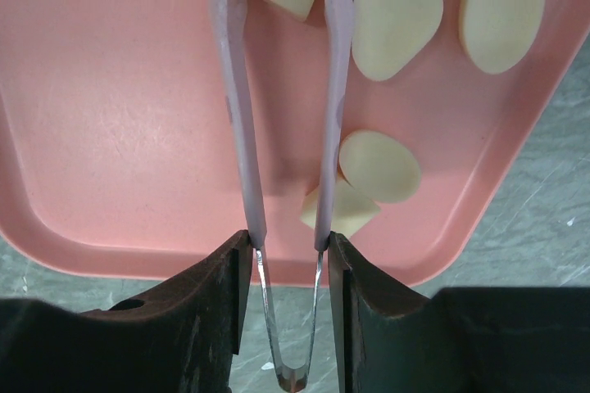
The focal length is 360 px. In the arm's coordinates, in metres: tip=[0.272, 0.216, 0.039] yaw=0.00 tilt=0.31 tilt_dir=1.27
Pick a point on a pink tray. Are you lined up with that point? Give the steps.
Pink tray: pixel (89, 106)
Where the gripper would land: (287, 202)
Gap right in the image ≈ -0.076 m
Gap up in the image ≈ 0.051 m
Image right, in the arm's axes = (cos(yaw), sin(yaw)) = (cos(0.00), sin(0.00)) = (1.000, 0.000)
Image up, in the arm's axes = (-sin(yaw), cos(yaw)) = (0.000, 1.000)
Move = gap right · image right + gap up · image up = -0.076 · (1.000, 0.000) + 0.051 · (0.000, 1.000) = (-0.076, 0.051) m
New position = tip + move = (0.272, 0.216) + (-0.076, 0.051) = (0.196, 0.267) m
Distance to move = √((-0.076)² + 0.051²) = 0.092 m
Lined up (within 0.02 m)? 0.092 ≥ 0.02, so no
